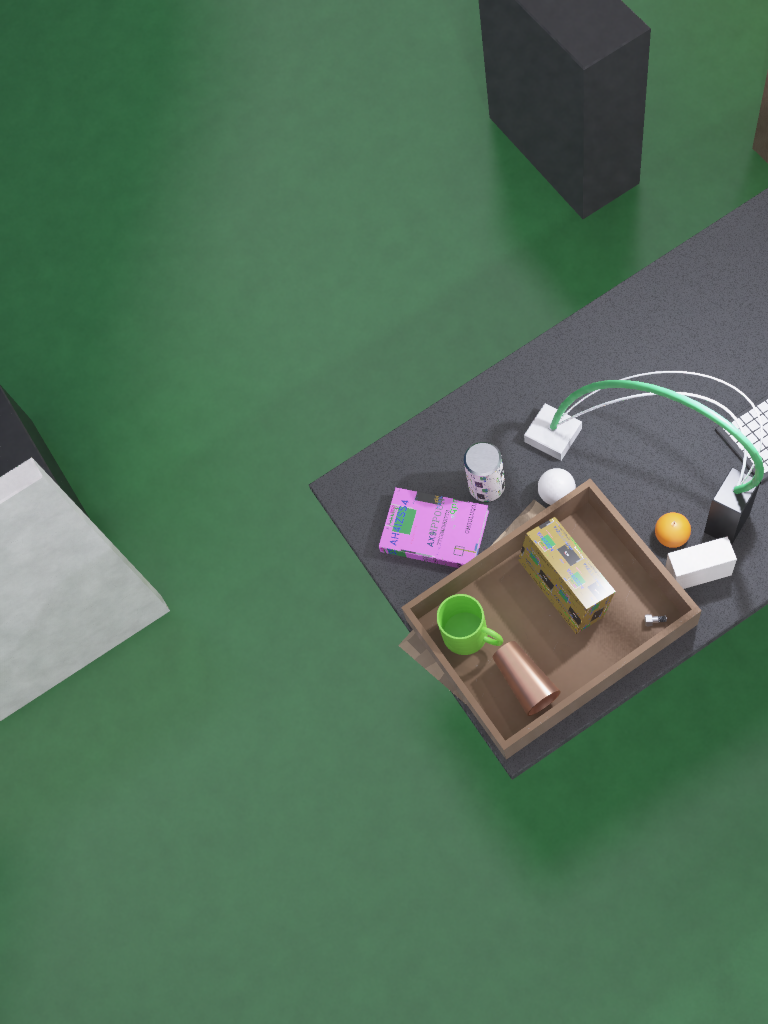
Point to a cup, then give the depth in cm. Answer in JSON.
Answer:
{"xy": [525, 678], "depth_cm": 206.5}

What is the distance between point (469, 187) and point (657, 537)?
1794 millimetres

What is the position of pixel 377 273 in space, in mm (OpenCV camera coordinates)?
(-19, -683, 3574)

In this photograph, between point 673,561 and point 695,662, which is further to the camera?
point 695,662

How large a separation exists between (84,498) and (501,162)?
1547 mm

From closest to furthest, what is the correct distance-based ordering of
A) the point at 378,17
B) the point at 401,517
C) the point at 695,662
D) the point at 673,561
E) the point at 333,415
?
the point at 673,561 < the point at 401,517 < the point at 695,662 < the point at 333,415 < the point at 378,17

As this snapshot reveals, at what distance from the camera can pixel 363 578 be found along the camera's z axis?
321.9 centimetres

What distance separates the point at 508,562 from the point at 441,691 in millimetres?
933

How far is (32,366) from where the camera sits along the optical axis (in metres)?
3.62

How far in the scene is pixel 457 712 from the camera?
305.0 cm

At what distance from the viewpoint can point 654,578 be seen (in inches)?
84.70

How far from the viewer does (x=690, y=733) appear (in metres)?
2.95

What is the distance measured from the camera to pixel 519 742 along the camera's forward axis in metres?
2.04

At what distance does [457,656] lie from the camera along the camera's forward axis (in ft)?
7.09

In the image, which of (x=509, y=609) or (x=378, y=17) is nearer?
(x=509, y=609)

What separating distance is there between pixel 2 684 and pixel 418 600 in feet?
4.54

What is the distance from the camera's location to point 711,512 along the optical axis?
82.59 inches

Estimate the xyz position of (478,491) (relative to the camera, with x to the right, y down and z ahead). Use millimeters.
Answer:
(169, -37, 2227)

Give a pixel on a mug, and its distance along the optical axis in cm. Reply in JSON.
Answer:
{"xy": [464, 625], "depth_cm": 217.7}
